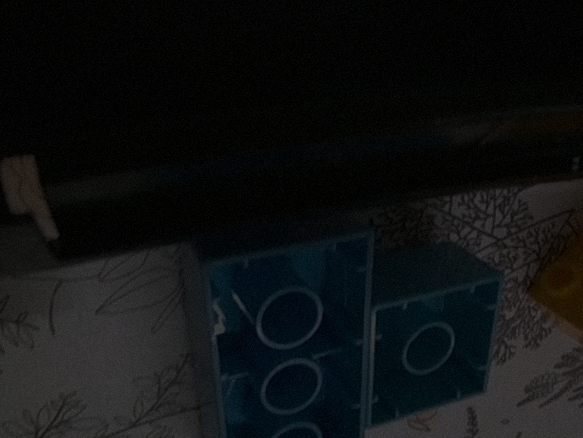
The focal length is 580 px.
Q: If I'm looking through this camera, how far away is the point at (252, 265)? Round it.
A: about 11 centimeters
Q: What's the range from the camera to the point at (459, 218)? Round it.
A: about 14 centimeters
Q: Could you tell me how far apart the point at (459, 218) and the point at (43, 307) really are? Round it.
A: about 10 centimeters
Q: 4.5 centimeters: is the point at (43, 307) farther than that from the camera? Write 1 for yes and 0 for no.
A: 1
